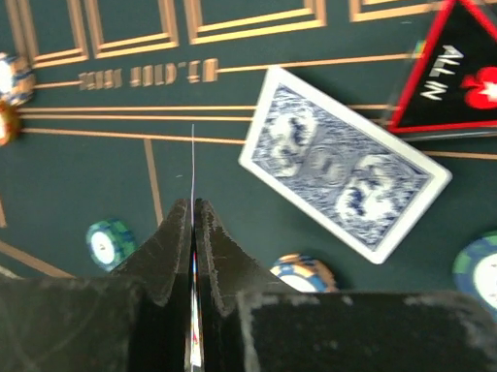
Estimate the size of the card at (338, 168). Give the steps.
Real span ~ 8.8 cm
Opposite edges: (255, 113), (416, 220)
Apparent span = sqrt((416 - 255)**2 + (220 - 113)**2) = 193 px
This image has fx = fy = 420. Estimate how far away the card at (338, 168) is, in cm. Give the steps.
Distance from the camera = focal length * real span / apparent span = 420 * 8.8 / 193 = 19.2 cm
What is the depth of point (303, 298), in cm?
3.3
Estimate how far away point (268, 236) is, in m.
0.238
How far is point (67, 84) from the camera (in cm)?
33.2
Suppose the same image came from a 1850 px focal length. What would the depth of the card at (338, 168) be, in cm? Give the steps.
Distance from the camera = focal length * real span / apparent span = 1850 * 8.8 / 193 = 84.4 cm
